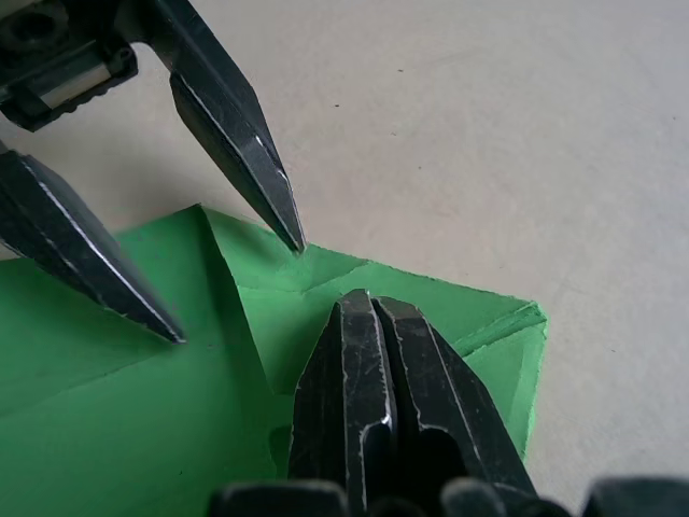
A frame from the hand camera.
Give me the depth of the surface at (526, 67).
Around 6.3 inches.
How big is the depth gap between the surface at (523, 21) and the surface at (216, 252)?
Around 2.3 inches.
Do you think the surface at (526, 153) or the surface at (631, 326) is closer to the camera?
The surface at (631, 326).
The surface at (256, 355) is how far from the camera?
Around 4.0 inches.
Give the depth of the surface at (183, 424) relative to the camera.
Around 3.7 inches.
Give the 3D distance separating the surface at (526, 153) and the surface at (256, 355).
Around 4.1 inches.
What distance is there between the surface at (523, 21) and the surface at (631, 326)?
Around 5.5 inches.
